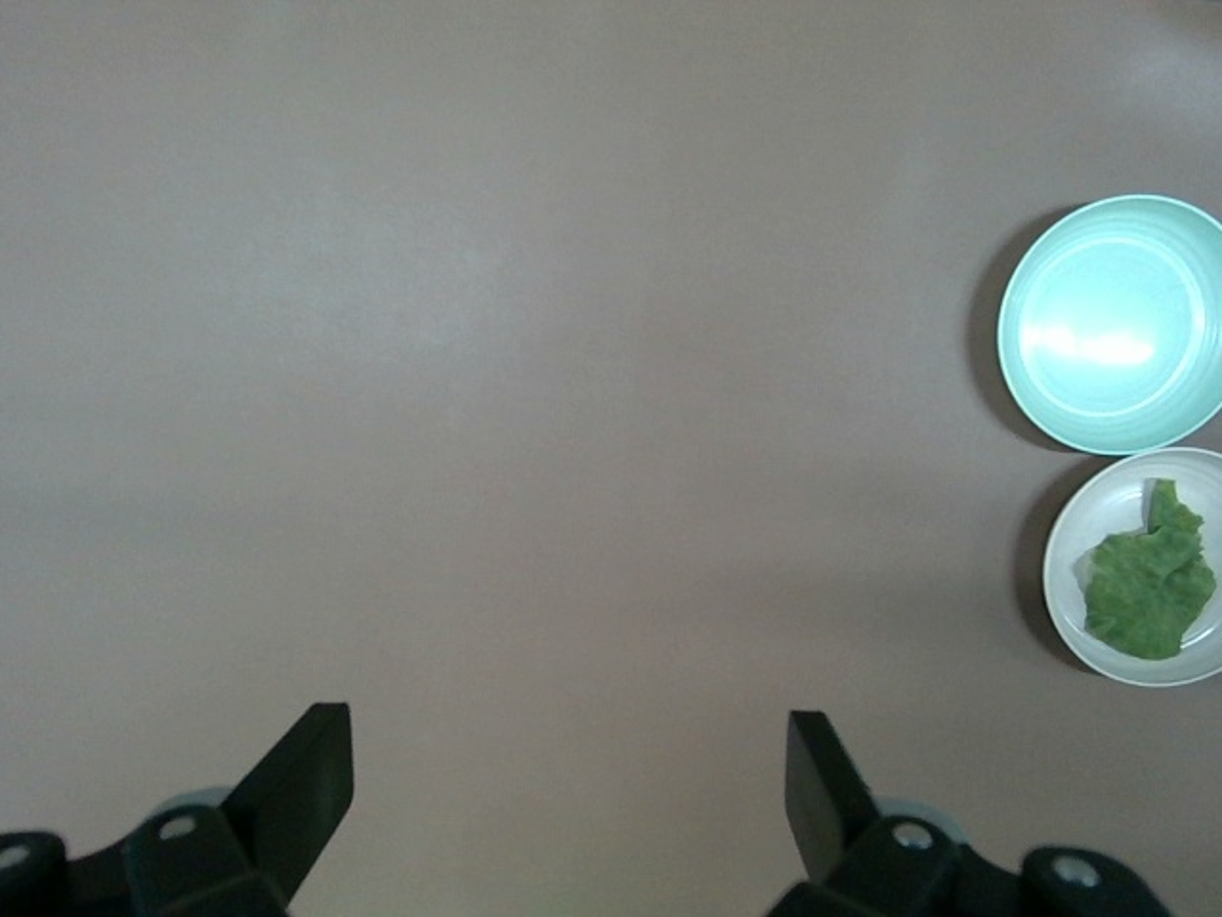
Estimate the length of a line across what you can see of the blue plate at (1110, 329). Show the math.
Real size ≈ 19.6 cm
Edge pixels: (1110, 199), (1110, 453)
Size in the image = 453 − 199 = 254 px
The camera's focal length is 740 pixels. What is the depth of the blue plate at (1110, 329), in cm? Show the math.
Depth = focal length × real size ÷ size in the image = 740 × 19.6 ÷ 254 = 57.1 cm
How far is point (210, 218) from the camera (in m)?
0.59
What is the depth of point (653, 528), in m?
0.62
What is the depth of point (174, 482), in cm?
62.2
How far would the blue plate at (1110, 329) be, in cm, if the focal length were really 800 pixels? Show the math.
Depth = focal length × real size ÷ size in the image = 800 × 19.6 ÷ 254 = 61.7 cm
